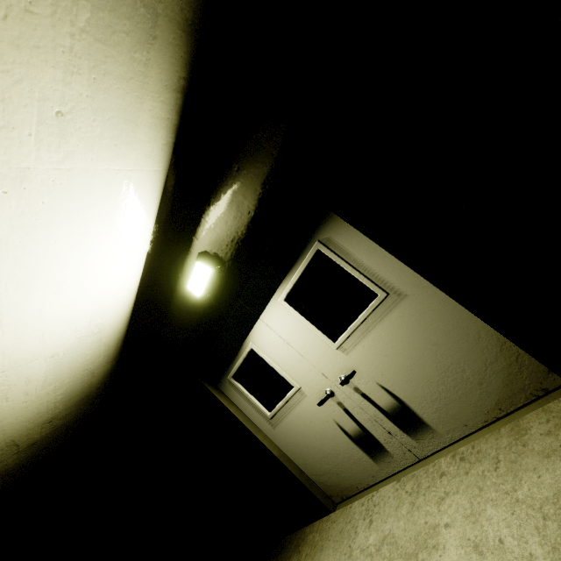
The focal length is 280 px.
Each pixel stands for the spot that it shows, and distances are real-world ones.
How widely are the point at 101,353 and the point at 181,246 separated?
181 cm

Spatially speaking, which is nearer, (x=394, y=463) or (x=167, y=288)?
(x=394, y=463)

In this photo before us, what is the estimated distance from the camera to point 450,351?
2324 millimetres

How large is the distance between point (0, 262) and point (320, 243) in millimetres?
2374

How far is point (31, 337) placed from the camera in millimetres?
2561

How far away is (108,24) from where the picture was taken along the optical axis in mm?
1544

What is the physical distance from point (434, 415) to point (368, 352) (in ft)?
2.58

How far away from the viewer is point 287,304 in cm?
295

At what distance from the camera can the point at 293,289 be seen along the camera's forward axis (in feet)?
9.52

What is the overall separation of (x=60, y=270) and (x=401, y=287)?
2841 mm

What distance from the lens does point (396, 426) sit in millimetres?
2793

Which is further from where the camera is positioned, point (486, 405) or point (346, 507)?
point (346, 507)

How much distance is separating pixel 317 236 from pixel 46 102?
6.60 feet

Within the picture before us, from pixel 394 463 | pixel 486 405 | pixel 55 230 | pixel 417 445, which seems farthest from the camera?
pixel 394 463

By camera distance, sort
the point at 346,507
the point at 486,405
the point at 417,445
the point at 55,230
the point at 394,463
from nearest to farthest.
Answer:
the point at 55,230 < the point at 486,405 < the point at 417,445 < the point at 394,463 < the point at 346,507

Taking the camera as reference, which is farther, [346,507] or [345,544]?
[346,507]

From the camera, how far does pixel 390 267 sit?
2344 millimetres

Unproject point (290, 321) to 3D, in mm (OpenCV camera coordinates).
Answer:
(109, 439, 3020)

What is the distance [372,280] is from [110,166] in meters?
2.27

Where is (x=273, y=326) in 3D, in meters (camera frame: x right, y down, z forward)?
(-0.08, 0.52, 3.16)

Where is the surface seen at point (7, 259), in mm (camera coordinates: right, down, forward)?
(-1887, -142, 1938)

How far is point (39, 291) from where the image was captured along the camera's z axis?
2.30 meters

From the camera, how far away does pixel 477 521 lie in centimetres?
184
